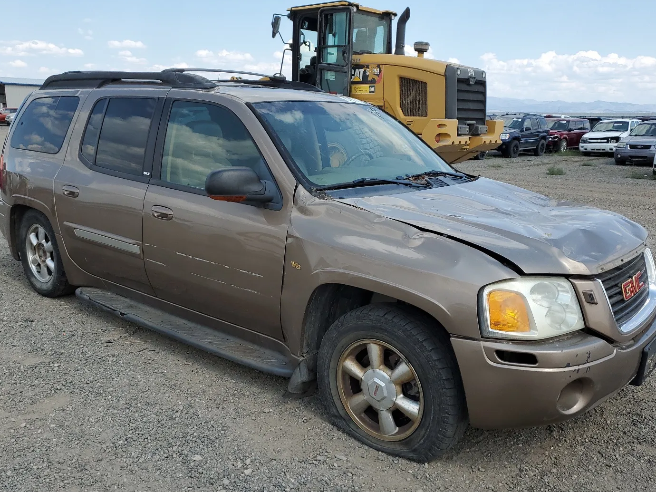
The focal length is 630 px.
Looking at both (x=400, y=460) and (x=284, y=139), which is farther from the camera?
(x=284, y=139)

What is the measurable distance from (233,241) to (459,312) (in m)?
1.41

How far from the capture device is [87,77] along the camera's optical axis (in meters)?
4.98

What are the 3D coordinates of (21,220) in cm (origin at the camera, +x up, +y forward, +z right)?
(22, 542, -267)

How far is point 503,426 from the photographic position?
284cm

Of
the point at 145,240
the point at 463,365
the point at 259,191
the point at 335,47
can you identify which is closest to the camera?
the point at 463,365

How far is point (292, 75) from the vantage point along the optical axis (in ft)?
39.7

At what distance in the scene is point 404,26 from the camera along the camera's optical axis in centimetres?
1240

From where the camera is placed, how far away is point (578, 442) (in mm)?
3273

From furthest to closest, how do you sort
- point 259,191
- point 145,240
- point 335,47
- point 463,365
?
point 335,47
point 145,240
point 259,191
point 463,365

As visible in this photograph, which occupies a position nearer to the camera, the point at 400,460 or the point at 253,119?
the point at 400,460

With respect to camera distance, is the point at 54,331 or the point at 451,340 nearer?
the point at 451,340

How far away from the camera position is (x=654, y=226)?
9489 mm

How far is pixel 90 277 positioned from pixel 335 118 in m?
2.24

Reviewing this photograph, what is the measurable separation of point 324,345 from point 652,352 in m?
1.63

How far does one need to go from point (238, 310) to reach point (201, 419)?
64 cm

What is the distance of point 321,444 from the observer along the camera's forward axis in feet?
10.6

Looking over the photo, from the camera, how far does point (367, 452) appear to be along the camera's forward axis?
315 cm

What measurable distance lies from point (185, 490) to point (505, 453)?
1592mm

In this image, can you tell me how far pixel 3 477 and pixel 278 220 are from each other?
1.81 meters

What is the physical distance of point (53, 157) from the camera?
16.0ft

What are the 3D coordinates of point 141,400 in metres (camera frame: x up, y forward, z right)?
(-0.91, 3.66, -1.10)

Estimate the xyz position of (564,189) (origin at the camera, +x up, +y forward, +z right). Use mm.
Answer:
(1288, 14602, 5439)
